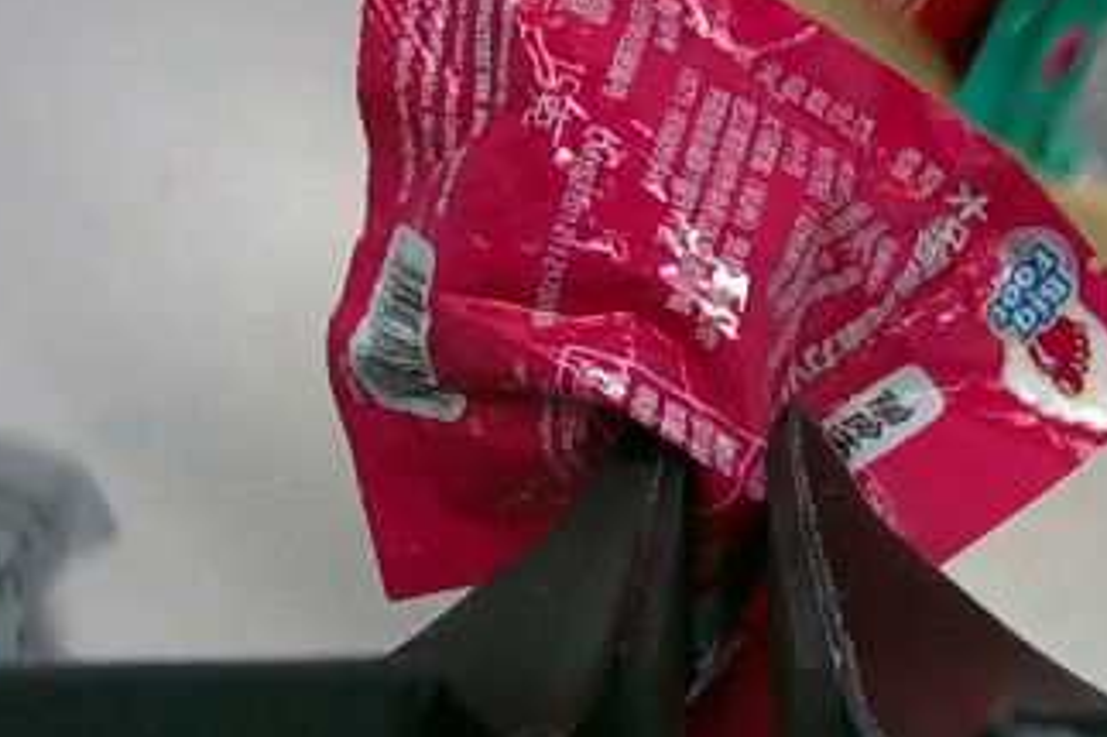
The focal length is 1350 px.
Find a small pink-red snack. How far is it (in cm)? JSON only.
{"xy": [663, 207], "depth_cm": 13.2}
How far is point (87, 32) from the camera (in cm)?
43.4
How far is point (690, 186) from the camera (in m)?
0.134
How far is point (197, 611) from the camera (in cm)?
38.7
